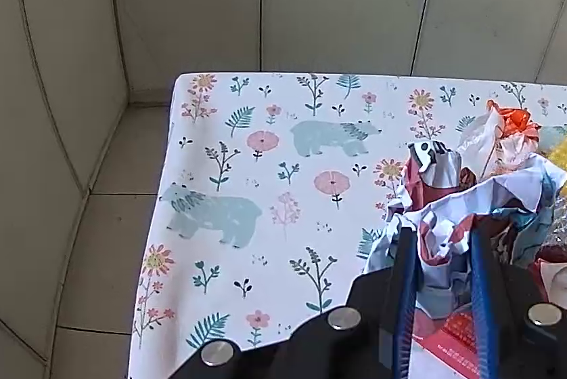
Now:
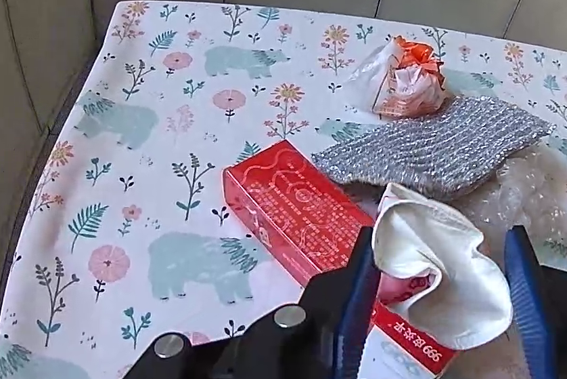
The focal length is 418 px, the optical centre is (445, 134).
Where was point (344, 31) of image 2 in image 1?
[428, 95]
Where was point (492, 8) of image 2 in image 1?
[528, 38]
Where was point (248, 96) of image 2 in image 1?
[351, 177]
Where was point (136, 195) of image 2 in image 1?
[258, 300]
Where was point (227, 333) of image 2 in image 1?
out of view
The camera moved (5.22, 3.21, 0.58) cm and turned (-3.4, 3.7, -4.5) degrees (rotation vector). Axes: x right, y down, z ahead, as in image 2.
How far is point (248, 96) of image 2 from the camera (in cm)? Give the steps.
Match in image 1: (351, 177)
Lens distortion: too large to triangulate
Estimated depth ≈ 25.8 cm
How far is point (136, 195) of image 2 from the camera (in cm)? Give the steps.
Match in image 1: (258, 300)
Lens distortion: too large to triangulate
Estimated depth ≈ 17.5 cm
